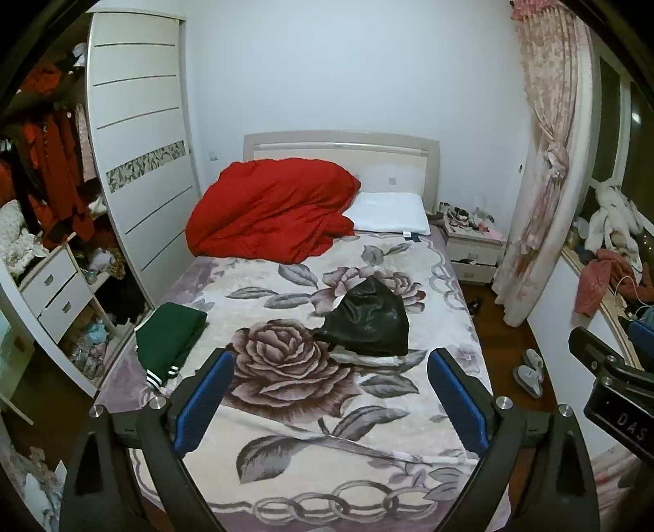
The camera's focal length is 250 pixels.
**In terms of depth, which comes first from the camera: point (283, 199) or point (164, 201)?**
point (283, 199)

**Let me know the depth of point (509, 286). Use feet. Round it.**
5

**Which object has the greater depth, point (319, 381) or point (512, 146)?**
point (512, 146)

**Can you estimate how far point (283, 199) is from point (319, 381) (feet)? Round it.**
3

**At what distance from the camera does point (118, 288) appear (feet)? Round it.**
5

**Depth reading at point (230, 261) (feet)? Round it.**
4

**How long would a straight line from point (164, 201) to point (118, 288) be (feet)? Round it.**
3

